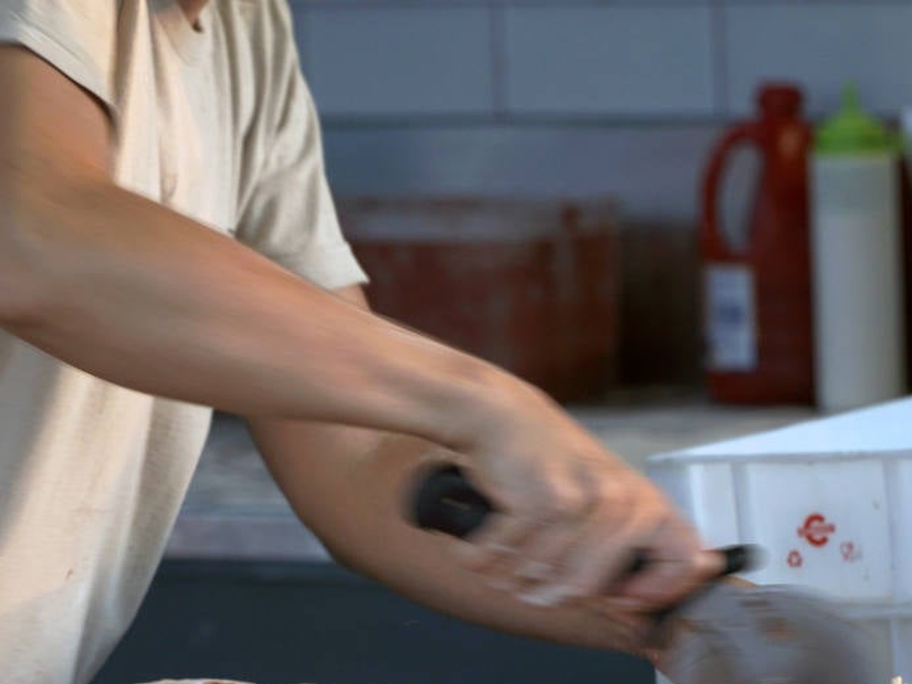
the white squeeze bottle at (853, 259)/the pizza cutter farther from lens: white squeeze bottle
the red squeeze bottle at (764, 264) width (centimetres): 8
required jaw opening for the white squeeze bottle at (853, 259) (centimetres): 7
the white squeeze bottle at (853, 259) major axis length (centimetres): 25
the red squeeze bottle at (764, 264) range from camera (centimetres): 278
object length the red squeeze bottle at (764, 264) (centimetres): 25
